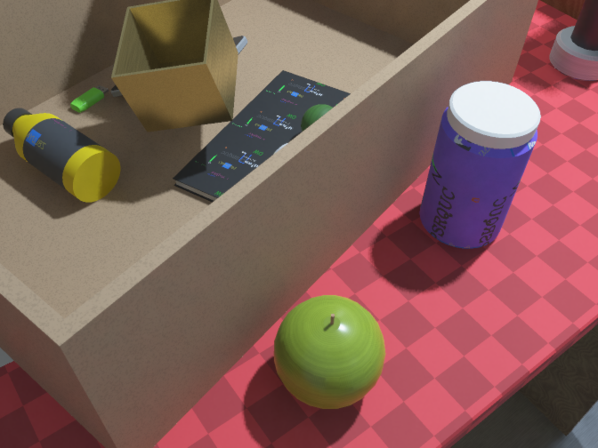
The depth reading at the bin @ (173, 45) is 607 millimeters.
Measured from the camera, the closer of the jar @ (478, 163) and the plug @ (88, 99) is the jar.
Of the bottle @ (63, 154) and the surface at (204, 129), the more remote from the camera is the surface at (204, 129).
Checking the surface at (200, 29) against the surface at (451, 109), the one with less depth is the surface at (451, 109).
